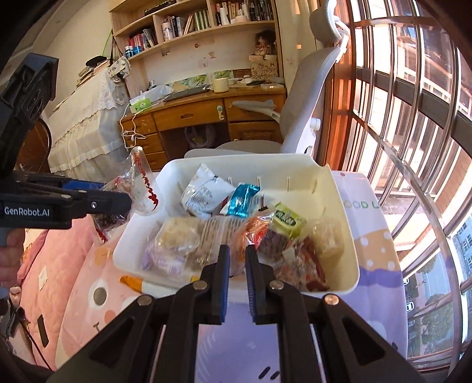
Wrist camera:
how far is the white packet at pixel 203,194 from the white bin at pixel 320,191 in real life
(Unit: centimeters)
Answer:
21.6
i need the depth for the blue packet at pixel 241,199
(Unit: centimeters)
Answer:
31.6
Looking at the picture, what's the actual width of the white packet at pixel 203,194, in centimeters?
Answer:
6.9
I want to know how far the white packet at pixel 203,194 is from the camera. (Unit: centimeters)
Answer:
31.3
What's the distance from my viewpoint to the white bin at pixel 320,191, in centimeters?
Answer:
31.6
